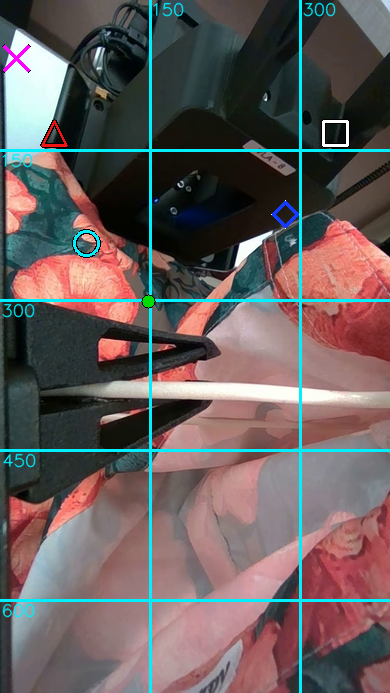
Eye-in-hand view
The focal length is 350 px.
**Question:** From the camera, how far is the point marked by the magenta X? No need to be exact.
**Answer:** 36 cm.

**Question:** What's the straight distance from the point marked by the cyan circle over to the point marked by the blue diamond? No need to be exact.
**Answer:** 17 cm.

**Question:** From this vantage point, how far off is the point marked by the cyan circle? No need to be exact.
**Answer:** 30 cm.

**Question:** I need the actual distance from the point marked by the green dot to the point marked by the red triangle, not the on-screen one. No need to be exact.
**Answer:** 22 cm.

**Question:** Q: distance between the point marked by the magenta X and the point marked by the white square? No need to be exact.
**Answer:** 34 cm.

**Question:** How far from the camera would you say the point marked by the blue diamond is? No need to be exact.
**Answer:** 30 cm.

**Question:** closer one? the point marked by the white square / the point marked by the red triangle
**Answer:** The point marked by the white square.

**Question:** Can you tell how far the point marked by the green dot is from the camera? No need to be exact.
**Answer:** 32 cm.

